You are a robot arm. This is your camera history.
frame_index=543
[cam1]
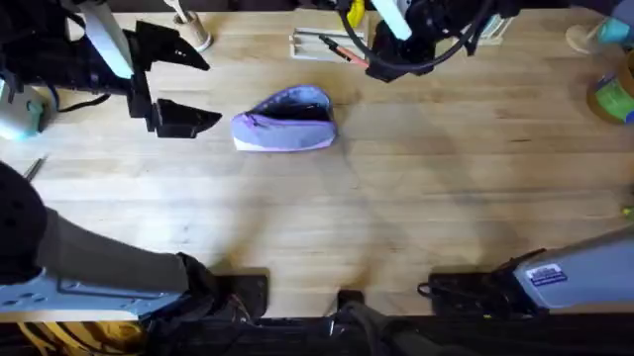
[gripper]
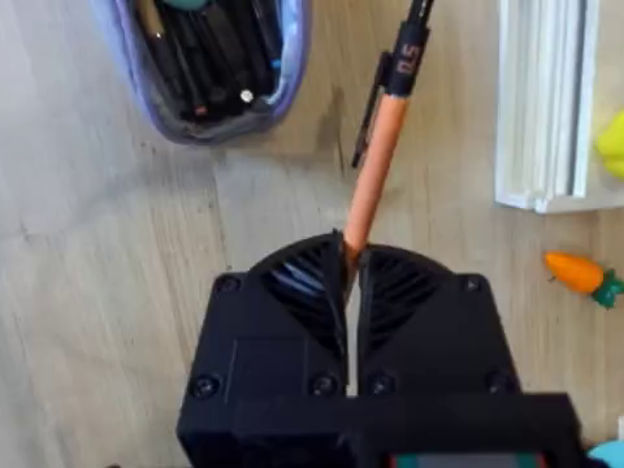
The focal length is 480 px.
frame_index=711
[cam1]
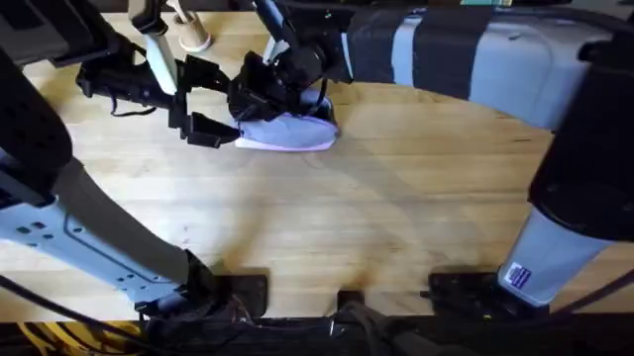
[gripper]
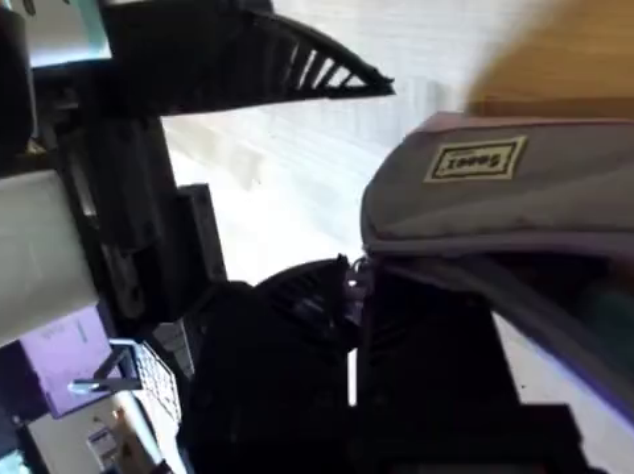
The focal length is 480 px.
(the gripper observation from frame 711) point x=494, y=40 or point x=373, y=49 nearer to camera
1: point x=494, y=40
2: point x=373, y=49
1
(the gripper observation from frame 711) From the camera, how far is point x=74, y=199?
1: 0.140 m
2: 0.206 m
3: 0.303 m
2
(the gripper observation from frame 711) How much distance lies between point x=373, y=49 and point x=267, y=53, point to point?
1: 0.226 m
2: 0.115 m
2
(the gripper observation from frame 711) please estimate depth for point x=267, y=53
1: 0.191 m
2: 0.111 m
1
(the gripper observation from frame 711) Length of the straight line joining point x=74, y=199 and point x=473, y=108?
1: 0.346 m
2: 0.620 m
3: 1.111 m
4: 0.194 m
4
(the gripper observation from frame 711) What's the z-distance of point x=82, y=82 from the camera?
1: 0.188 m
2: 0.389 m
1
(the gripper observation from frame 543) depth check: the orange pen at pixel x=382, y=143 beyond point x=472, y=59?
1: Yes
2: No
2
